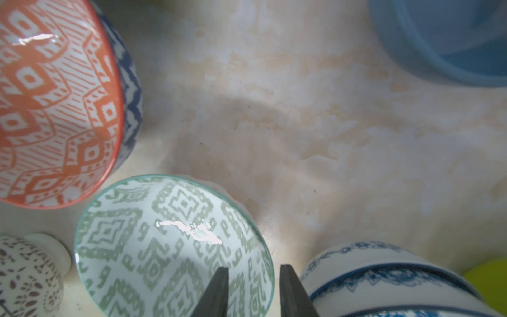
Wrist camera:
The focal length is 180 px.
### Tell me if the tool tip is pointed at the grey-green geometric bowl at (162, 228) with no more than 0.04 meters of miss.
no

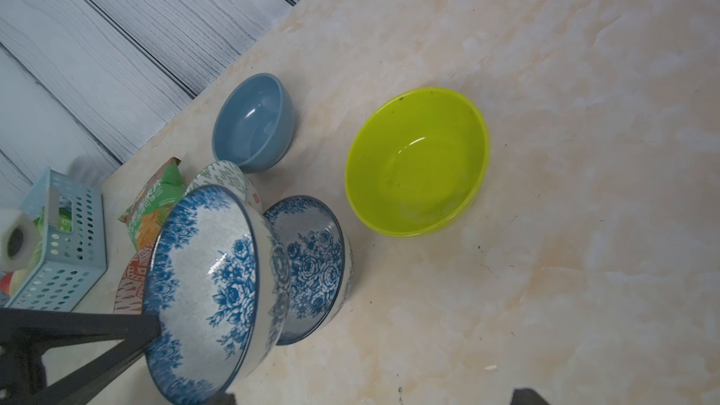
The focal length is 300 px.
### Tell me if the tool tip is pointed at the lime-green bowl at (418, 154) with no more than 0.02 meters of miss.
no

